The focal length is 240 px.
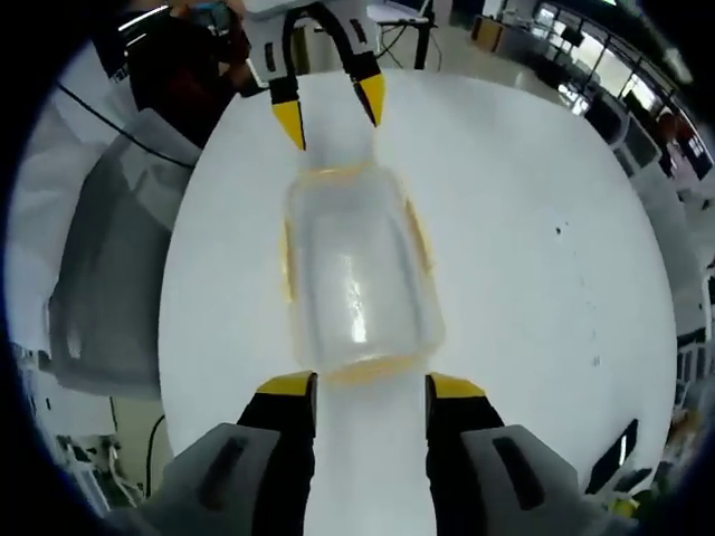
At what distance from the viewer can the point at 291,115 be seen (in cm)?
14.6

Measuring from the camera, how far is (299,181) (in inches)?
11.39

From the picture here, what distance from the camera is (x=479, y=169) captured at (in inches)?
11.85

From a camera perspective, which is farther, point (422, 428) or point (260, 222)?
point (260, 222)

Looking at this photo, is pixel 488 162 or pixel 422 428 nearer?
pixel 422 428

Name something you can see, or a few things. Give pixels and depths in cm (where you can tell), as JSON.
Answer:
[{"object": "container", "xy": [355, 274], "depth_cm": 24.6}, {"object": "grey chair", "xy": [106, 279]}]

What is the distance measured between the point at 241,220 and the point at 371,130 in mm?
236

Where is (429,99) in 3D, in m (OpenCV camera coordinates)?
(0.124, -0.341, 0.368)

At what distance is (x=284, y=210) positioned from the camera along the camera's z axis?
10.79 inches

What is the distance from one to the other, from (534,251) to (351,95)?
0.421 m

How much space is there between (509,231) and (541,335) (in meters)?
0.138

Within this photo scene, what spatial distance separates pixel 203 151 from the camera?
0.332 metres

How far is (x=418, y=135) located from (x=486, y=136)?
0.439 feet

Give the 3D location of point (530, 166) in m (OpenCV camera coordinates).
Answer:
(0.283, -0.182, 0.312)

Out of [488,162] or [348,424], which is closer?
[348,424]

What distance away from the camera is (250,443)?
49 millimetres

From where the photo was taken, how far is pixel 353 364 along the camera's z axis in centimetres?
21.6

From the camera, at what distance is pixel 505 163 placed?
1.014 feet
